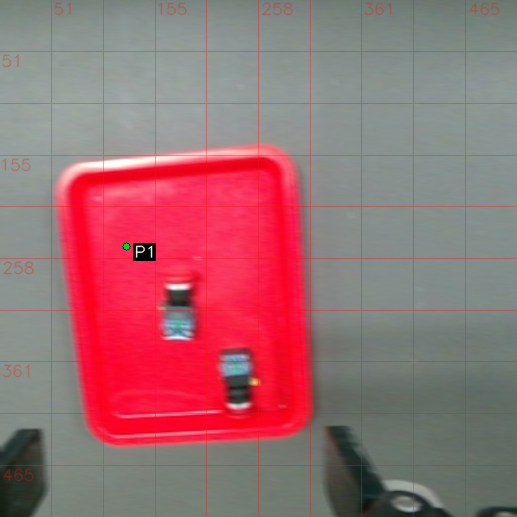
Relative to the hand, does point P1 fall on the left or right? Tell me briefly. Should be left.
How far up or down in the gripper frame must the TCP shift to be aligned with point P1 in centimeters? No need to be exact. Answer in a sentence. Moving 6cm up aligns it.
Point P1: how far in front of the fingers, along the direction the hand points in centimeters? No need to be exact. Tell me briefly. 41cm or so.
